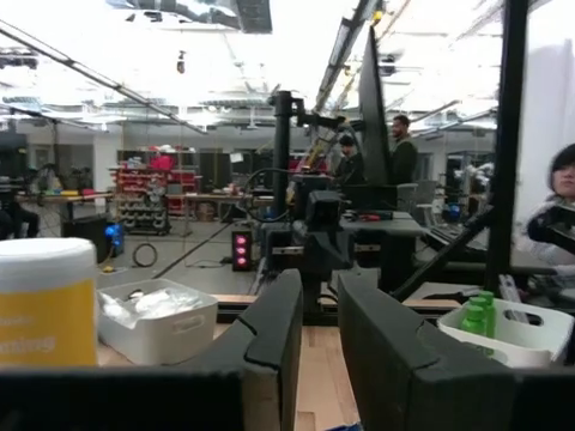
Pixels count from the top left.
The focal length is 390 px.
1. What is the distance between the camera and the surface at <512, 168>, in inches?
Somewhere near 22.9 inches.
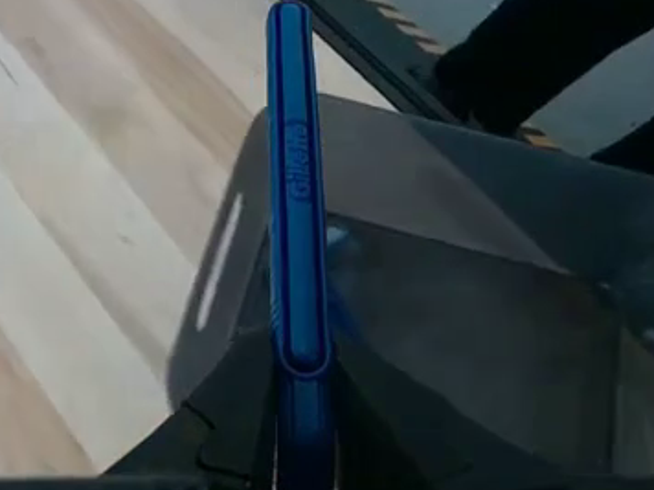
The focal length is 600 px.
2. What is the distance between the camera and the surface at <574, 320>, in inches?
Somewhere near 11.9 inches.
